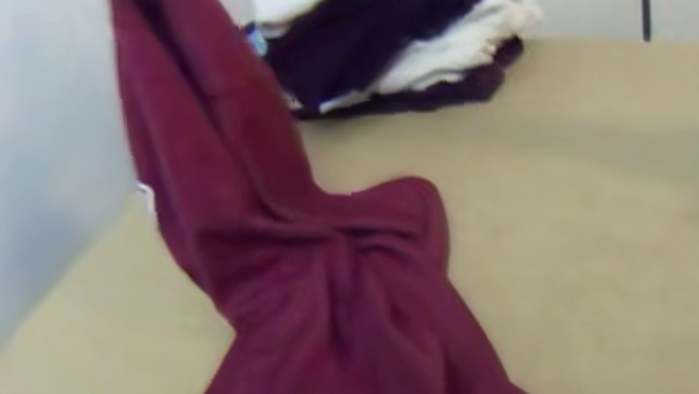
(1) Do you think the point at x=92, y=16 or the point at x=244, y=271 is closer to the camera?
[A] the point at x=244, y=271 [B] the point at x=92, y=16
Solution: [A] the point at x=244, y=271
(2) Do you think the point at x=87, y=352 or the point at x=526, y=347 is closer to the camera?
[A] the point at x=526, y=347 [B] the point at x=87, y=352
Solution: [A] the point at x=526, y=347
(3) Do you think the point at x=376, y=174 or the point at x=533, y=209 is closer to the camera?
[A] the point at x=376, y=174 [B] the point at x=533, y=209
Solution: [B] the point at x=533, y=209
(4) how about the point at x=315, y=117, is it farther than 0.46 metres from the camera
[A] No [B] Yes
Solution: [B] Yes
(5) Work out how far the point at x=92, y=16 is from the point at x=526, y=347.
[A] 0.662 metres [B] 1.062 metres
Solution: [A] 0.662 metres
